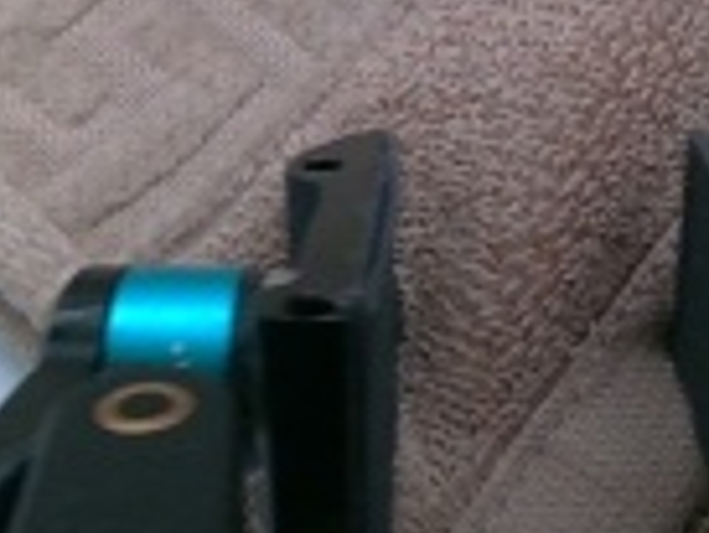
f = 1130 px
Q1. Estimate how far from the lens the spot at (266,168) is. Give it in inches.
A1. 4.8 inches, roughly.

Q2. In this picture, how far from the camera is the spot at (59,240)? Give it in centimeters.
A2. Approximately 12.2 centimeters.

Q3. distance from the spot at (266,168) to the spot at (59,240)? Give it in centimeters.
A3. It comes to 2.3 centimeters.

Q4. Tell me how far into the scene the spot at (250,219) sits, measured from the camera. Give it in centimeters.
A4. The spot at (250,219) sits about 11.3 centimeters away.

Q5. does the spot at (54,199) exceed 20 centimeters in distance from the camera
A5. No.

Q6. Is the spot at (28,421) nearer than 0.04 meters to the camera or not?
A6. No.

